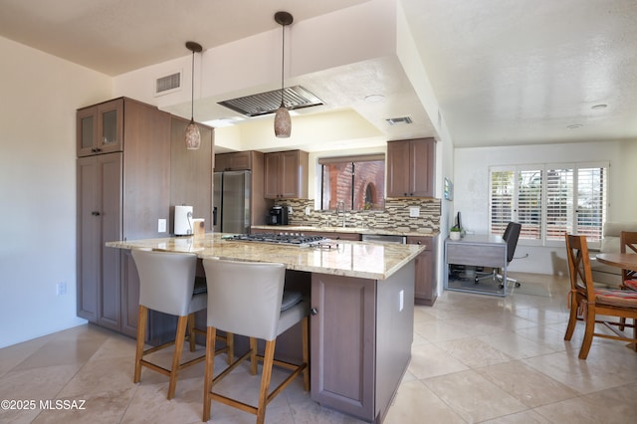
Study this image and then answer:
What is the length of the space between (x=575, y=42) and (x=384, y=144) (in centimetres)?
248

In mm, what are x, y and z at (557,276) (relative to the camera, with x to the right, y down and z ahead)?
(4236, 1136, 5465)

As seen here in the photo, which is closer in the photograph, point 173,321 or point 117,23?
point 117,23

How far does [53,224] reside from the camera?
2.81 m

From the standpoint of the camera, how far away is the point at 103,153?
274cm

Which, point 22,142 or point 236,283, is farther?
point 22,142

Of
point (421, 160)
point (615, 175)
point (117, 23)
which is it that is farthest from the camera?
point (615, 175)

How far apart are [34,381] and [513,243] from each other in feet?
17.7

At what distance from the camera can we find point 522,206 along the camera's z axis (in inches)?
225

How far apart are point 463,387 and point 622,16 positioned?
8.61ft

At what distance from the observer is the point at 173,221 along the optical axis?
9.93 feet

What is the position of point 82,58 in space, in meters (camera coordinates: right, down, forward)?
(-2.15, -1.40, 2.80)

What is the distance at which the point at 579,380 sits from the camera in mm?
2100

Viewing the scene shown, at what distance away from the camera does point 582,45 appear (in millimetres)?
2340

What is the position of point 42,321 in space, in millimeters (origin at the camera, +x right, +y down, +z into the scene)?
(-2451, 976, 2740)

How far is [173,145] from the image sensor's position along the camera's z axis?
3.06m

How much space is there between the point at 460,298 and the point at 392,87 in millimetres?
3085

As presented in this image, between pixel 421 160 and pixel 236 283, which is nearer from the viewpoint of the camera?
pixel 236 283

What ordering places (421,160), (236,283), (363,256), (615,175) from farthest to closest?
(615,175) > (421,160) > (363,256) > (236,283)

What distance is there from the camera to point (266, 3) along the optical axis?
6.42 feet

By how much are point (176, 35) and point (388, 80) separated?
5.37 feet

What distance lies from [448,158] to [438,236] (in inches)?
56.7

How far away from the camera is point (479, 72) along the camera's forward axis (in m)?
2.80
